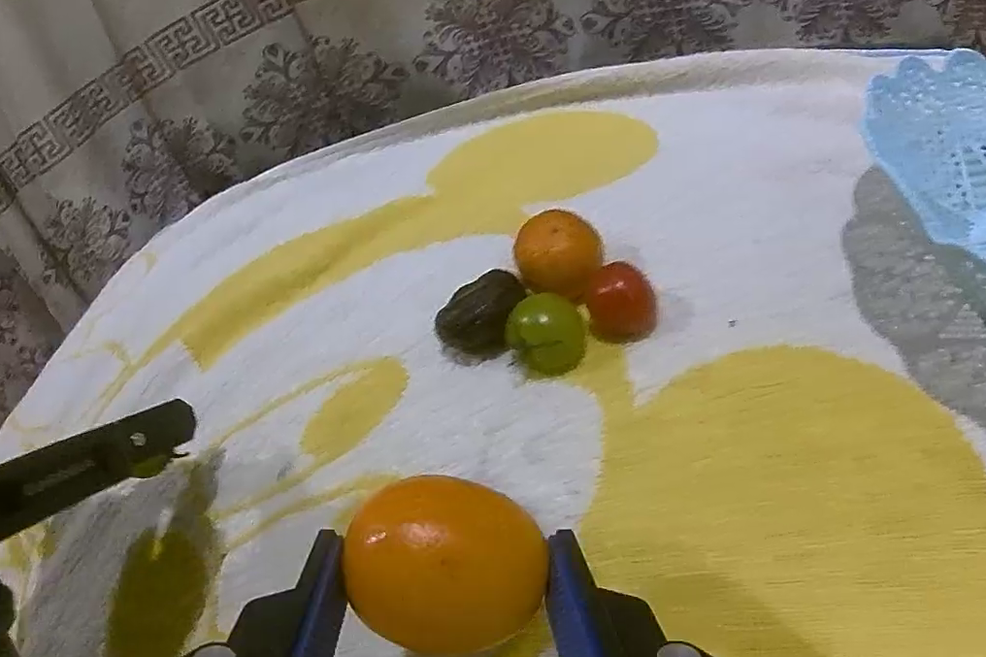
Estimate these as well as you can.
Tell me the distance between the large orange fruit near 444,561 and the green tomato near 546,329. (Unit: millimetres) Format: JSON Answer: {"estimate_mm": 126}
Test: the large orange fruit near 444,561 width greater than 91 millimetres? Format: JSON Answer: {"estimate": false}
the green tomato near 546,329 how wide
(Unit: millimetres) Format: JSON Answer: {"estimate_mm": 31}
